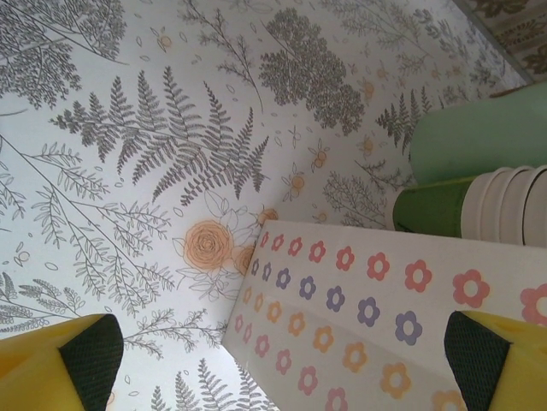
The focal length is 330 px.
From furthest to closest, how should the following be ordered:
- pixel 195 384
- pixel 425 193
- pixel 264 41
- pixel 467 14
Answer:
pixel 467 14, pixel 425 193, pixel 264 41, pixel 195 384

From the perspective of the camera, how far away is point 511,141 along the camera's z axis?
0.934 ft

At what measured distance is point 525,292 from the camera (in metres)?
0.11

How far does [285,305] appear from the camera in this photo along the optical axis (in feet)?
0.71

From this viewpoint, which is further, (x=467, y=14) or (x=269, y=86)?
(x=467, y=14)

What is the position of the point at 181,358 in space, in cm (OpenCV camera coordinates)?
(-7.5, 12.0, 26.0)

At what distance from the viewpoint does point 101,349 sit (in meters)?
0.09

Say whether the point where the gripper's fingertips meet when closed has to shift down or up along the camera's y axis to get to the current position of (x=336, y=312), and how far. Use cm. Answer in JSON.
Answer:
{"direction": "down", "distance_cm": 2.3}

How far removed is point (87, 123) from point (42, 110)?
1.05 inches

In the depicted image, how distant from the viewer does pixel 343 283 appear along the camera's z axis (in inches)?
7.24

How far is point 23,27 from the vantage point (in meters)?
0.21

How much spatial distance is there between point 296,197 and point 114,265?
159 millimetres

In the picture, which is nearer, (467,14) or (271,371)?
(271,371)

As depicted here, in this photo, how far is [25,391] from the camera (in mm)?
62

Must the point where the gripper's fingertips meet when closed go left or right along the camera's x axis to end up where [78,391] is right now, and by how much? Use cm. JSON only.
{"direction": "left", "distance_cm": 4.8}

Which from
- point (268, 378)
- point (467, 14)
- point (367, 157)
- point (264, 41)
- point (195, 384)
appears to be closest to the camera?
point (268, 378)

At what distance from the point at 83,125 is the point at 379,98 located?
0.28m

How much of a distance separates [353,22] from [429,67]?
0.389 feet

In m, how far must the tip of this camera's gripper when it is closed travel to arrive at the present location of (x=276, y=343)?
0.13

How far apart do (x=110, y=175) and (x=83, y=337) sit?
0.591 ft

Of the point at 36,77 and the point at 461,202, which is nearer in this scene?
the point at 36,77

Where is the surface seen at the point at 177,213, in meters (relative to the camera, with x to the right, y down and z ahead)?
(-0.077, 0.006, 0.257)

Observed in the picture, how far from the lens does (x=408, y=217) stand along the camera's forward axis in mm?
327

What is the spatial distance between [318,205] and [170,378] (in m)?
0.19

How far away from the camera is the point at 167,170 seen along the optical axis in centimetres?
25.4

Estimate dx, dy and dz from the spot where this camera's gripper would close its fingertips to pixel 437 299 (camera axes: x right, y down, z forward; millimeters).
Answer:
(65, 4, 44)

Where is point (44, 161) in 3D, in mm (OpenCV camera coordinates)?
(-153, -29, 217)
